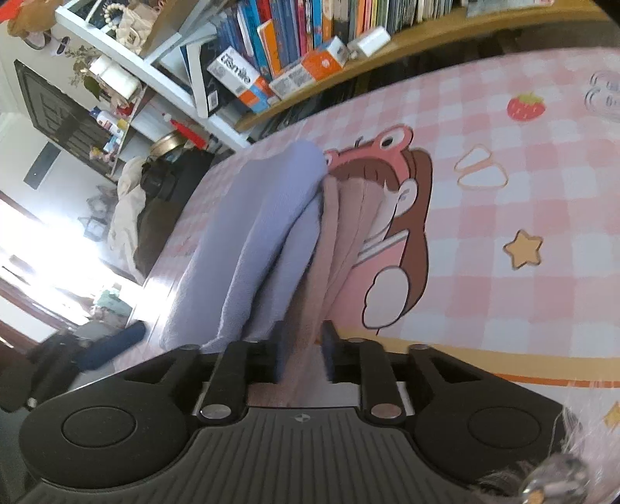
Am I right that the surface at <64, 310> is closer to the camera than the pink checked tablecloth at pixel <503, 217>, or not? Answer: Nope
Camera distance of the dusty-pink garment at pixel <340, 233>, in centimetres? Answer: ~22.5 centimetres
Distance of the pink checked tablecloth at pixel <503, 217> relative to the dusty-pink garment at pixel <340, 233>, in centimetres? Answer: ~12.3 centimetres
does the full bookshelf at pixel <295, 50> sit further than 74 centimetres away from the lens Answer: Nope
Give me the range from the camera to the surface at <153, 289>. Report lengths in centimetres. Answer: ~58.1 centimetres
